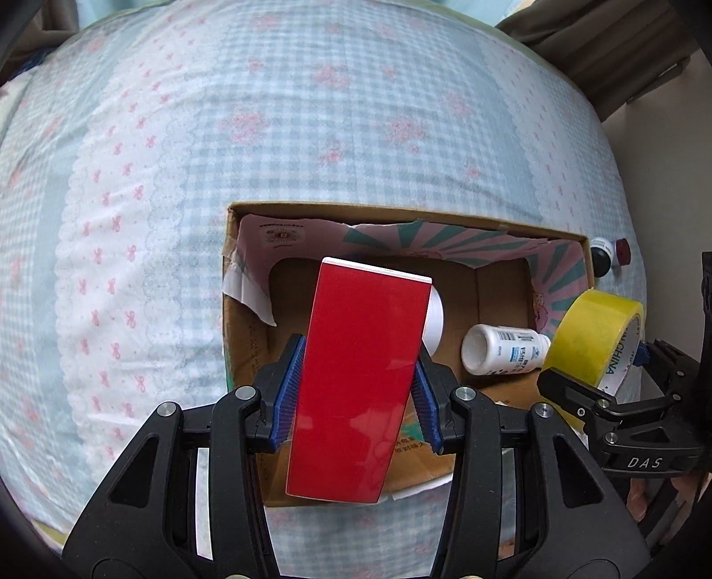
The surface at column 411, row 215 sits 15.5 cm from the camera.
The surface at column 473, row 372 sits 23.1 cm from the camera.
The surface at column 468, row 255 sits 23.2 cm from the camera.
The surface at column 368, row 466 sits 8.6 cm from the camera.
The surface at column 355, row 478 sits 8.5 cm from the camera.
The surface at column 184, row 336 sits 19.7 cm from the camera.
